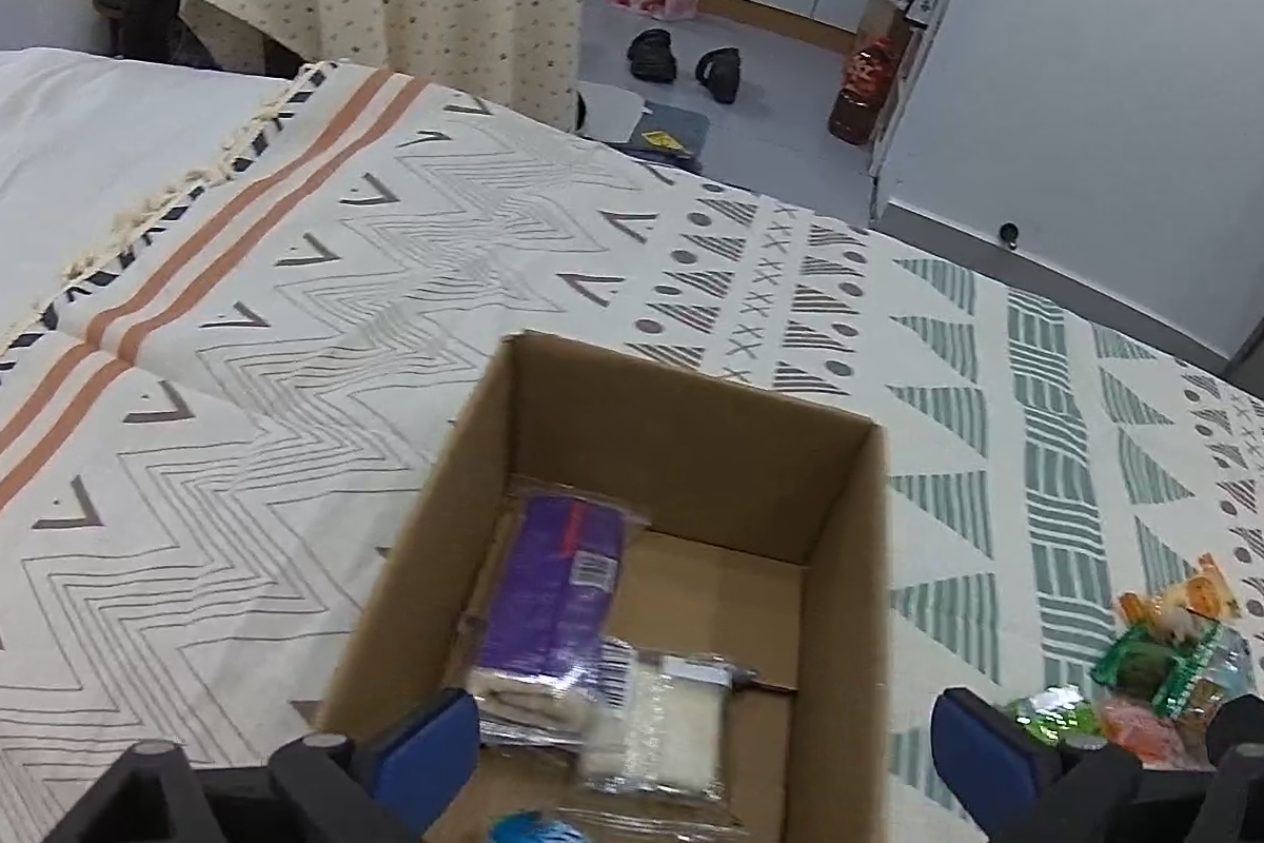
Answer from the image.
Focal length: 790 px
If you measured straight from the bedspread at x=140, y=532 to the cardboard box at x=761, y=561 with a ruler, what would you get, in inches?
11.8in.
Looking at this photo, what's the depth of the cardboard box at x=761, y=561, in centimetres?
36.2cm.
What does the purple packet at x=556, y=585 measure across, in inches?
1.7in.
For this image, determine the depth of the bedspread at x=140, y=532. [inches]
11.9in.
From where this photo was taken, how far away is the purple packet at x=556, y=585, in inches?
11.3in.
